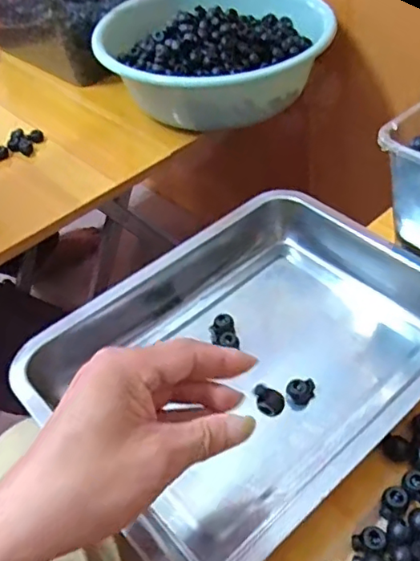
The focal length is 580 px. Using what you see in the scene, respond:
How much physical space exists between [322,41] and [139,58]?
0.763 ft

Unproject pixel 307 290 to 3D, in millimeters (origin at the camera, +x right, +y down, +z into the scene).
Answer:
(92, 10, 541)

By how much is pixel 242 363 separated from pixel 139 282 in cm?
19.8

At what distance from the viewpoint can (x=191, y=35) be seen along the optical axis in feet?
2.354

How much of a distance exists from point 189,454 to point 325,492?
10.9 centimetres

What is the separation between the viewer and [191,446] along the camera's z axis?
28.7cm

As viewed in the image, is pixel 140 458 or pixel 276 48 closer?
pixel 140 458

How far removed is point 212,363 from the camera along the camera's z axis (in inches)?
12.33

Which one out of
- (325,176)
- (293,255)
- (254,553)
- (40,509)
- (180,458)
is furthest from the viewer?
(325,176)

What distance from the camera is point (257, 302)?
52.7 centimetres

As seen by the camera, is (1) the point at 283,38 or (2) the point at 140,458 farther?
(1) the point at 283,38

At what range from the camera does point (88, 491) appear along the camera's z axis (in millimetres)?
258

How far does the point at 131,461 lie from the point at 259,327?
0.261 m

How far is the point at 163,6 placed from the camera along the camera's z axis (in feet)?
2.638

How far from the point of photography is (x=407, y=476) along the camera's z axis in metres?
0.387

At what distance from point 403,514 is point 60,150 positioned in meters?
0.611

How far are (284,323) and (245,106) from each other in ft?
0.998

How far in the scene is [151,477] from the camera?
0.270m

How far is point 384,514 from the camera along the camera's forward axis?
1.231 ft

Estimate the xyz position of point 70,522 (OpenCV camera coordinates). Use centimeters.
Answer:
(-6.1, 10.6, 25.7)

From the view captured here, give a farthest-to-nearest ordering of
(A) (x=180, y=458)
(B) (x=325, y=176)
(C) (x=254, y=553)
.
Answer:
(B) (x=325, y=176) > (C) (x=254, y=553) > (A) (x=180, y=458)

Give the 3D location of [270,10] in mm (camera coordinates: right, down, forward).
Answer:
(88, -389, 831)

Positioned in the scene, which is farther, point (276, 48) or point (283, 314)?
point (276, 48)
